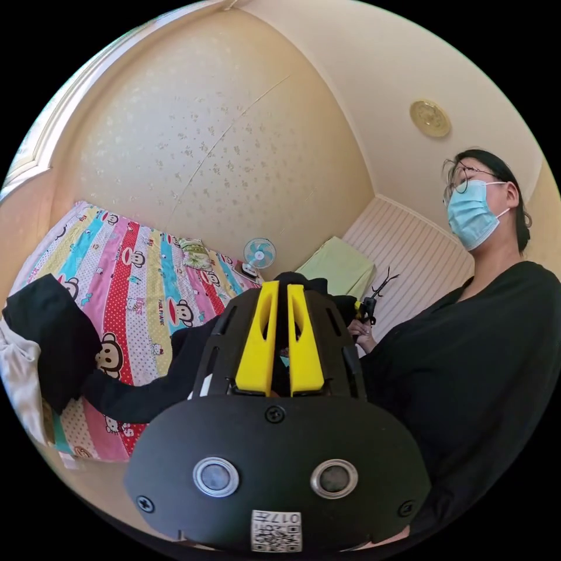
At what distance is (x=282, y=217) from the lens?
2.185 meters

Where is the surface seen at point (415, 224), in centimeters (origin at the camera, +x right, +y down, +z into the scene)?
(245.6, -115.2, 237.0)

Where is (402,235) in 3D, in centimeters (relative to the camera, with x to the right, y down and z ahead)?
(217.7, -91.7, 248.8)

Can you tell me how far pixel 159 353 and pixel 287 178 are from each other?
7.038 feet

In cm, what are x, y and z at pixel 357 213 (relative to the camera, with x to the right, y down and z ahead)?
(151.5, -148.8, 298.8)

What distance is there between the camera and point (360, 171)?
7.447 feet

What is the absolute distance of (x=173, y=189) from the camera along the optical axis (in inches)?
48.37

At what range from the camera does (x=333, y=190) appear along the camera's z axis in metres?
2.296

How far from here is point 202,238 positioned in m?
1.752

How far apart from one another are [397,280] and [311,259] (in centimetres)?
158.5

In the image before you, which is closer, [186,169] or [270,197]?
[186,169]

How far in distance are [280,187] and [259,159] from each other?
469 millimetres

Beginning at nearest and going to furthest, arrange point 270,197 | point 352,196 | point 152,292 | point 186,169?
1. point 152,292
2. point 186,169
3. point 270,197
4. point 352,196

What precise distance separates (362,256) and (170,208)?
281.6 cm

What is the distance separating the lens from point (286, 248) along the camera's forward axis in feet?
8.538

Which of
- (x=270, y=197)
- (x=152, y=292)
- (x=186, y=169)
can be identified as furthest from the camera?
(x=270, y=197)

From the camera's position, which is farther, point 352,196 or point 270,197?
point 352,196

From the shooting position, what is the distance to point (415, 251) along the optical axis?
7.531 feet

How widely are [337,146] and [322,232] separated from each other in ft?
4.833

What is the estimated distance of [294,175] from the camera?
1.817 metres

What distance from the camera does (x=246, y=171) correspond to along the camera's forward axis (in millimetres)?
1515

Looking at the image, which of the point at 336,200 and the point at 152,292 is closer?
the point at 152,292

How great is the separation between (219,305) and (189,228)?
3.364 ft
